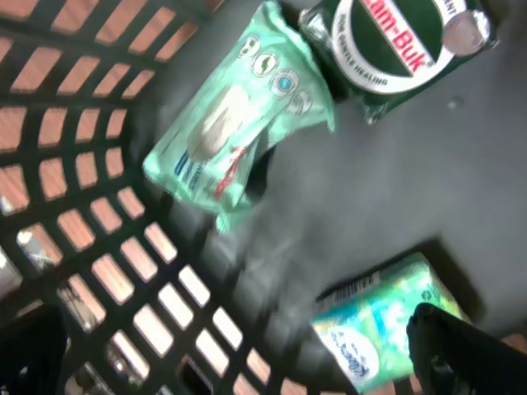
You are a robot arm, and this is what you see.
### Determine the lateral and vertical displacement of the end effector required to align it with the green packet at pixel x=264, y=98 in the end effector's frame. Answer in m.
Right: 0.015 m / up: 0.041 m

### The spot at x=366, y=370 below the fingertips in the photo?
Yes

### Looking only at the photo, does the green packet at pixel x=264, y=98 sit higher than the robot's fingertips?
Yes

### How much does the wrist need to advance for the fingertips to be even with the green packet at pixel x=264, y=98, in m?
Approximately 0.101 m

